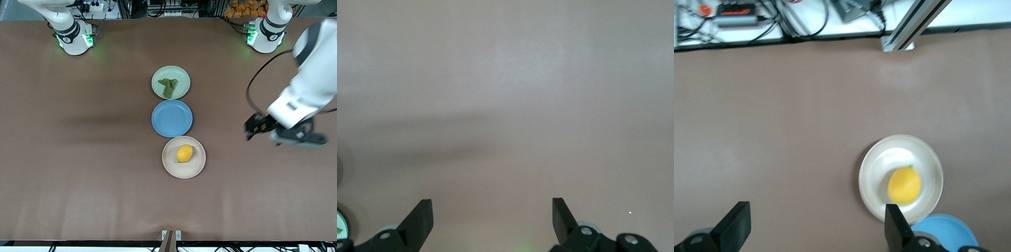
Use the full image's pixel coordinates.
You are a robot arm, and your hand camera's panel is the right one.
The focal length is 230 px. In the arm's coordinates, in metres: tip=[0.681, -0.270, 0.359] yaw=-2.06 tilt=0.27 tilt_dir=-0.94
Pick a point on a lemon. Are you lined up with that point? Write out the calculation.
Lemon: at (904, 185)
Spot straight below the gripper: (809, 181)
Offset right in the image ≈ 0.199 m
Offset up in the image ≈ -0.012 m
Image right, in the arm's axes = (cos(yaw), sin(yaw)) = (cos(-2.06), sin(-2.06)) = (-0.470, -0.883)
Image up, in the arm's axes = (-sin(yaw), cos(yaw)) = (0.883, -0.470)
Move = offset right * image right + offset up * image up = 0.199 * (-0.470, -0.883) + (-0.012) * (0.883, -0.470) = (-0.104, -0.170) m
New position = tip + move = (0.681, -0.270) + (-0.104, -0.170) = (0.577, -0.440) m
Distance to move = sqrt((-0.104)^2 + (-0.170)^2) = 0.199 m
Lined up (within 0.02 m)? 0.199 >= 0.02, so no
